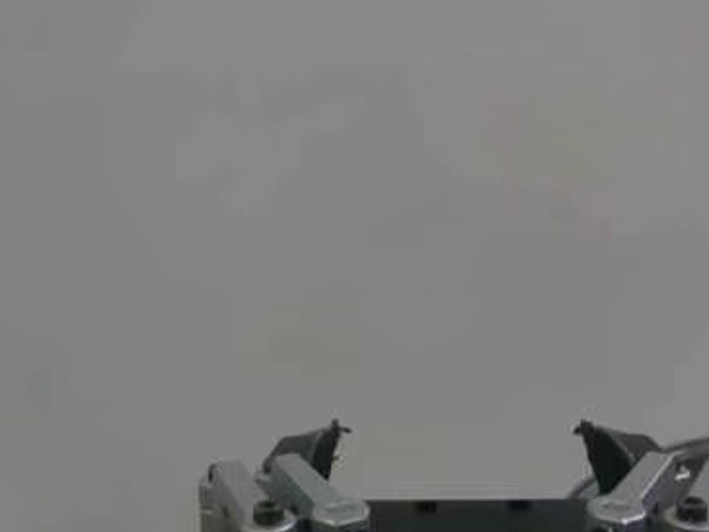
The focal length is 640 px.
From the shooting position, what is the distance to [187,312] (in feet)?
2.142

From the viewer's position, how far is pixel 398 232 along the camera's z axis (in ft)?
2.059

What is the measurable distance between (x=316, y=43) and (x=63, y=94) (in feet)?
0.822

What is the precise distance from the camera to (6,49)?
0.663 m

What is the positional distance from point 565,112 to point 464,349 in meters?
0.251

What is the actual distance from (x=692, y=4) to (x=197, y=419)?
0.633 meters

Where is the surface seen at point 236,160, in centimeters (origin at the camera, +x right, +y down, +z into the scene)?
(-11.2, -10.1, 64.3)

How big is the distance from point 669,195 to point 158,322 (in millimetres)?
517

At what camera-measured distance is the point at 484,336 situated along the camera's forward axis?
620 mm

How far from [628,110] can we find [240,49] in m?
0.380

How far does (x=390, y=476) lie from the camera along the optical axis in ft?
2.082

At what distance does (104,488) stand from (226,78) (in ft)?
1.392

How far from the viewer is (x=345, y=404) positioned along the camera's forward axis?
63.7cm

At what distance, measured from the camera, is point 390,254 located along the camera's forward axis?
2.063 ft

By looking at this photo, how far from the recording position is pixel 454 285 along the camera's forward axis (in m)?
0.622

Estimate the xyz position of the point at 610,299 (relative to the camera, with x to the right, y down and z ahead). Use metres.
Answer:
(0.251, 0.032, 0.604)

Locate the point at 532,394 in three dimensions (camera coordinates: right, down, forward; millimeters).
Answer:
(176, 127, 615)

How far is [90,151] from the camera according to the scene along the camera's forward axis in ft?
2.160
